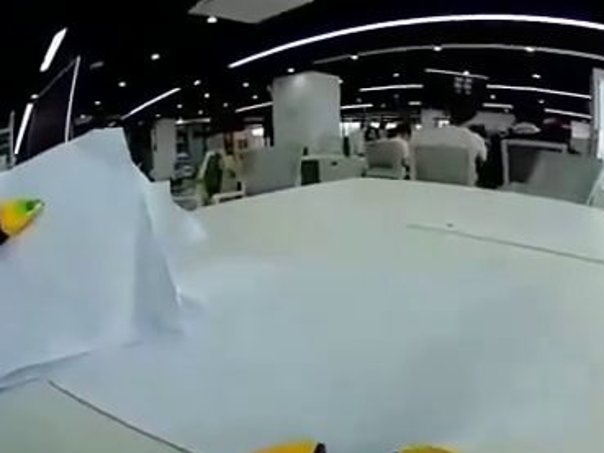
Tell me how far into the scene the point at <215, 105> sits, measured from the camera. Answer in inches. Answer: approx. 208.4 inches
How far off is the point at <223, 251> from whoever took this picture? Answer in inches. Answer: approx. 15.9 inches
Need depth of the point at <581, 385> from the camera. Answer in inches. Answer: approx. 4.7 inches
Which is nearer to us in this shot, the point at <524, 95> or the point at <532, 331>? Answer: the point at <532, 331>
